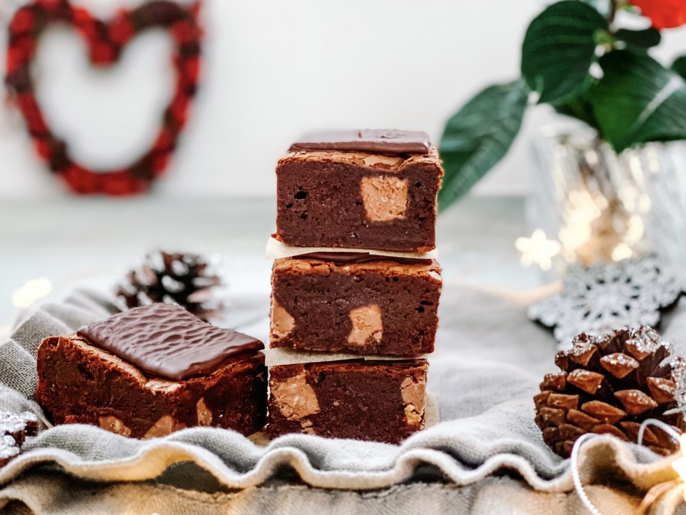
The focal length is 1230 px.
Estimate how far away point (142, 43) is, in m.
0.726
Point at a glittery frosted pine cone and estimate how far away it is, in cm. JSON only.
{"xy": [173, 284], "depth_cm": 53.2}
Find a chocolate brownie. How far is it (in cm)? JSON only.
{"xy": [153, 376], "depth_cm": 40.8}
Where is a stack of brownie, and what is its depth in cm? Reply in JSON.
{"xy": [355, 284], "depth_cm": 41.1}
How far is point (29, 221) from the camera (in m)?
0.749
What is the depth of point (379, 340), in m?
0.417
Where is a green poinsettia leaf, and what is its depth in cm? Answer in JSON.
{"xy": [479, 137], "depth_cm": 56.2}
